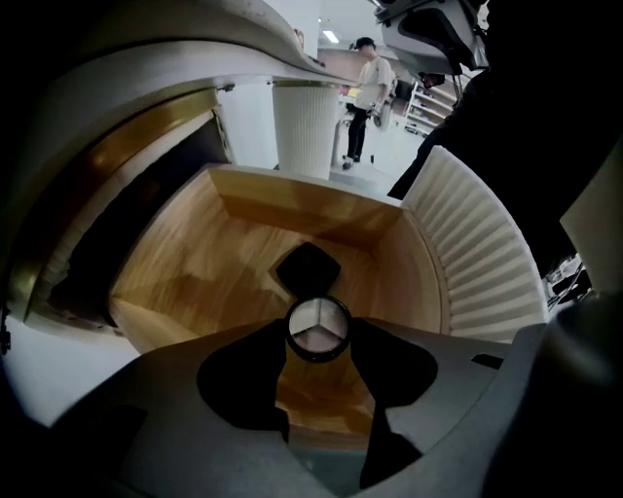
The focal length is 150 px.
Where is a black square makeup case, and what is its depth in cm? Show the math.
Pixel: (309, 269)
Edges: (286, 255), (328, 290)
Size in pixels = sqrt((328 - 286)^2 + (290 - 255)^2) = 55 px
Real size ≈ 7.4 cm
Depth = focal length * real size / size in pixels = 150 * 7.4 / 55 = 20.2 cm
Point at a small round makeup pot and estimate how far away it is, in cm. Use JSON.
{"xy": [318, 330], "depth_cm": 9.7}
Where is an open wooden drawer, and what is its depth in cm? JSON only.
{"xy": [196, 264], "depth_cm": 19.2}
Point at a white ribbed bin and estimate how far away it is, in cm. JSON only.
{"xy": [304, 131], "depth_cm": 49.1}
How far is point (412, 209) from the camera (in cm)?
14.8
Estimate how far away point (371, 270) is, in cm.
21.9
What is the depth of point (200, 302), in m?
0.17
